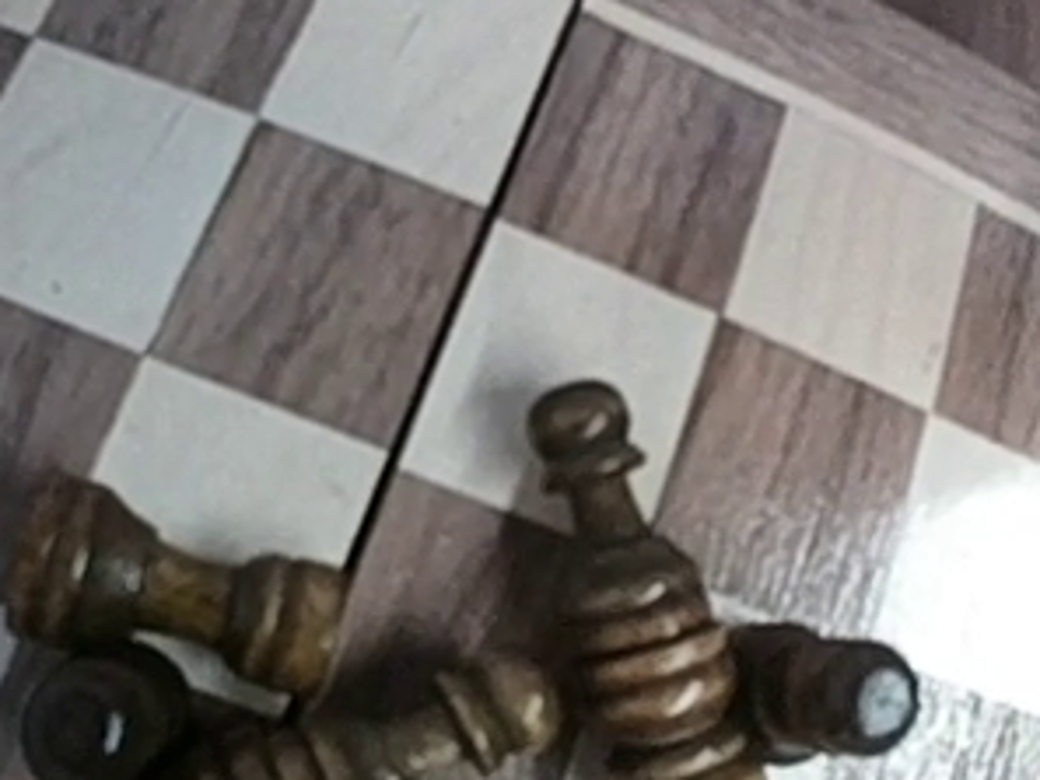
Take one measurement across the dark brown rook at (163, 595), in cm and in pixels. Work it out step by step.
Physical size ≈ 3.0 cm
Endpoints: (18, 547), (330, 651)
Size in the image = √((330 - 18)² + (651 - 547)²) = 329 px
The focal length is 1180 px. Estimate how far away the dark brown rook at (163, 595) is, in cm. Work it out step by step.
Depth = focal length × physical size / size in the image = 1180 × 3.0 / 329 = 10.8 cm
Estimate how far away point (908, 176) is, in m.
0.144
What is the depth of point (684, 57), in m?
0.141
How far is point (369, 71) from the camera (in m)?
0.135
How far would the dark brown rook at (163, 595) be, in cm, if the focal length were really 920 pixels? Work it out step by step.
Depth = focal length × physical size / size in the image = 920 × 3.0 / 329 = 8.4 cm
